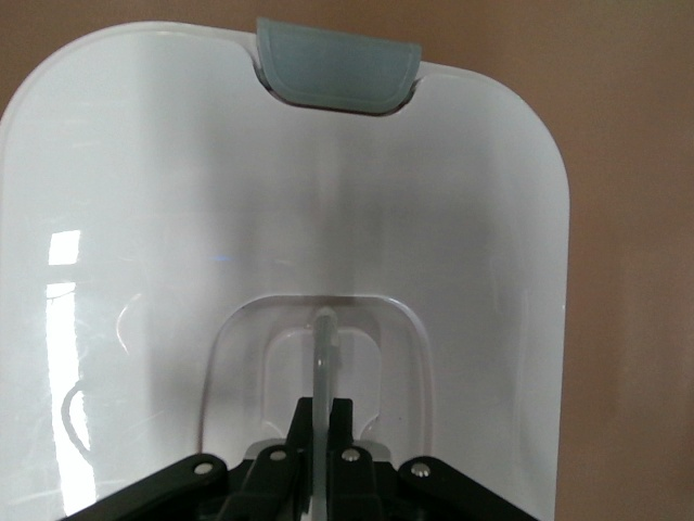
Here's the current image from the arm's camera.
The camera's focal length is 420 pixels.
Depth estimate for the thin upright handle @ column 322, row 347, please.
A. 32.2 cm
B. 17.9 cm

B. 17.9 cm

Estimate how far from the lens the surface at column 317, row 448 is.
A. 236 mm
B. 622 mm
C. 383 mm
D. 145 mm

D. 145 mm

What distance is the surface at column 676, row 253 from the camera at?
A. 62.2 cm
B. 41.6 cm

B. 41.6 cm

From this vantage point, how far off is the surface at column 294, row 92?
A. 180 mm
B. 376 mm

A. 180 mm

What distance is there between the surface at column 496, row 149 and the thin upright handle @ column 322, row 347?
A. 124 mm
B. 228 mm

A. 124 mm

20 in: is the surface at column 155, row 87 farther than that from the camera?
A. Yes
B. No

B. No

